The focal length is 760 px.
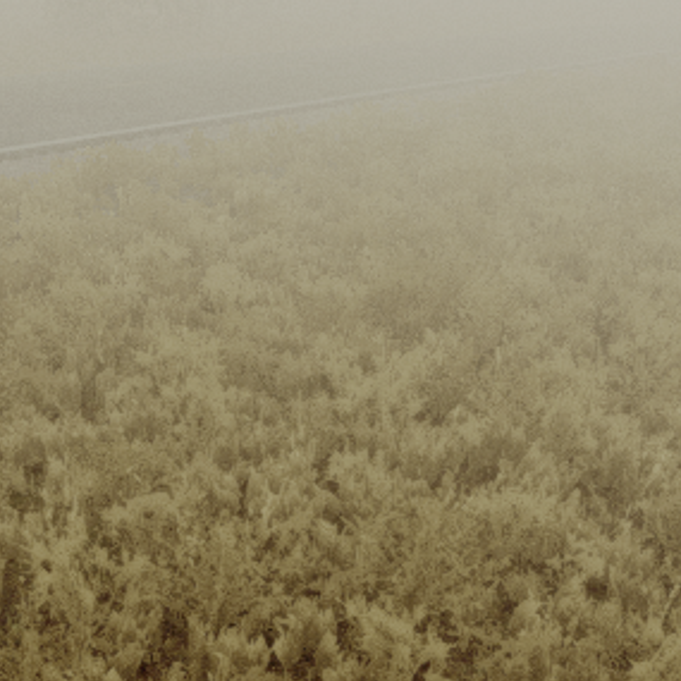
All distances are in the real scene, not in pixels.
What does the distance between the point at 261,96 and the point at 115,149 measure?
6964mm

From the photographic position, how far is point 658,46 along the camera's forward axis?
29.7 meters

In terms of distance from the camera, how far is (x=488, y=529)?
481 cm

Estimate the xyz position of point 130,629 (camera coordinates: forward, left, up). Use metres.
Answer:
(3.81, 1.10, -1.50)

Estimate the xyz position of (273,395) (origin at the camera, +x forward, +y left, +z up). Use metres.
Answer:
(6.37, 0.59, -0.47)

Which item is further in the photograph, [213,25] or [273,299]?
[213,25]

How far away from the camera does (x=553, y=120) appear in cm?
1469

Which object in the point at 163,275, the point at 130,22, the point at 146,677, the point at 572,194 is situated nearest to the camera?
the point at 146,677

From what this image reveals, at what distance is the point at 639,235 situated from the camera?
9.84 m

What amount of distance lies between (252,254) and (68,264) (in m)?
1.93

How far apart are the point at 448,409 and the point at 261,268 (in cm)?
298

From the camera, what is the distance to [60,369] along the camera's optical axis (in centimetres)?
608

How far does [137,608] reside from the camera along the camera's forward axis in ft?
12.9

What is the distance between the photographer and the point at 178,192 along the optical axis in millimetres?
10688

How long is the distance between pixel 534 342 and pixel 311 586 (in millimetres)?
3586

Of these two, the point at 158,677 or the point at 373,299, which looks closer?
the point at 158,677

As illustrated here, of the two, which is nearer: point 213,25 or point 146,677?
point 146,677

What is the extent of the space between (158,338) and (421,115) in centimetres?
1211

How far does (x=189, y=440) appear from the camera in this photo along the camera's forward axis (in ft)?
17.1

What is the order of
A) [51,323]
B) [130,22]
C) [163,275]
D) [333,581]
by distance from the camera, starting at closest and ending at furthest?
[333,581]
[51,323]
[163,275]
[130,22]

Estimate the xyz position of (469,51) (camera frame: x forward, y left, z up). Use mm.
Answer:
(25717, -3943, 9286)

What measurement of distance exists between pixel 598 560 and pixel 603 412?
5.04ft

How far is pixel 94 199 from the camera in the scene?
32.8ft
